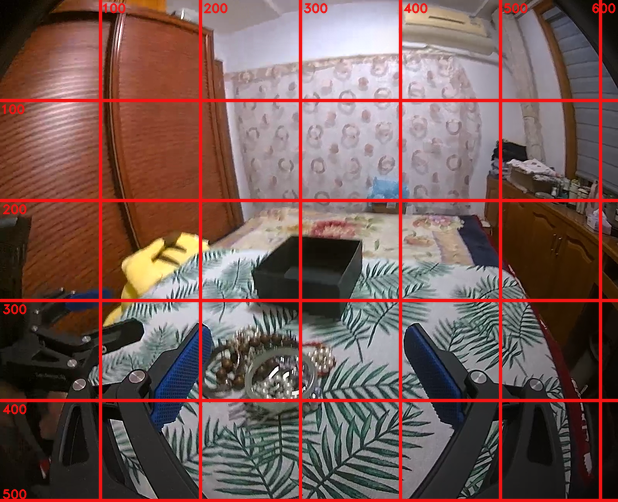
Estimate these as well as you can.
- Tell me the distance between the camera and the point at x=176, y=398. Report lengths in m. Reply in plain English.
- The point at x=176, y=398 is at a depth of 0.068 metres.
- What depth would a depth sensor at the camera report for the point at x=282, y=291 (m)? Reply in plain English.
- Measured from the camera, the point at x=282, y=291 is 0.316 metres away.
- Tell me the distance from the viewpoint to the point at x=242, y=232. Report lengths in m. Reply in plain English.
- The distance from the camera to the point at x=242, y=232 is 1.324 metres.
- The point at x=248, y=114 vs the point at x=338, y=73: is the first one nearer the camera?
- No
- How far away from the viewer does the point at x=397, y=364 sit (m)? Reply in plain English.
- From the viewpoint of this photo, the point at x=397, y=364 is 0.227 metres away.
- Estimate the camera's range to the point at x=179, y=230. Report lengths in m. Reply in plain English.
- The point at x=179, y=230 lies at roughly 1.066 metres from the camera.
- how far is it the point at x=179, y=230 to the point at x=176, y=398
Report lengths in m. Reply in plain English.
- The distance from the point at x=179, y=230 to the point at x=176, y=398 is 1.179 metres.
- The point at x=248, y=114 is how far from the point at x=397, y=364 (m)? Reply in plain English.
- The direct distance between the point at x=397, y=364 and the point at x=248, y=114 works out to 2.472 metres.
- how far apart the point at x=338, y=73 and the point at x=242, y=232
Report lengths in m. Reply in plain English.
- The distance from the point at x=338, y=73 to the point at x=242, y=232 is 1.675 metres.
